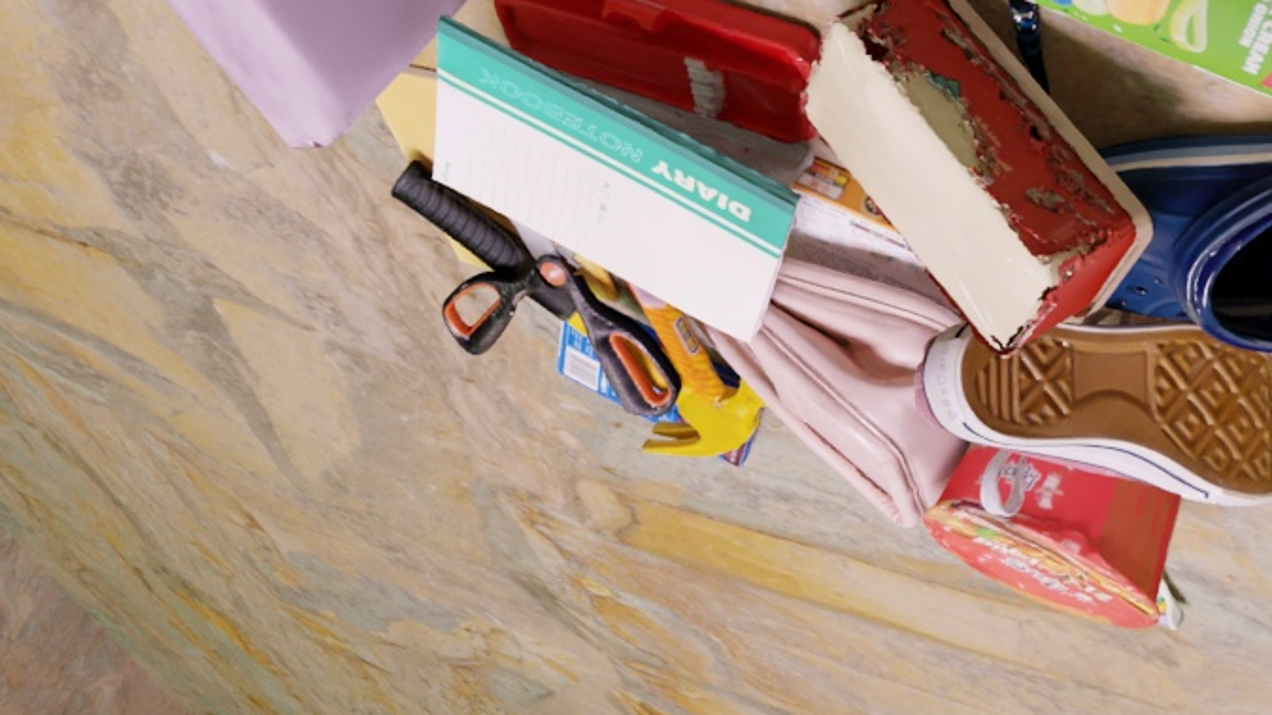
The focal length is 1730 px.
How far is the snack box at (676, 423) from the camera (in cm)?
125.9
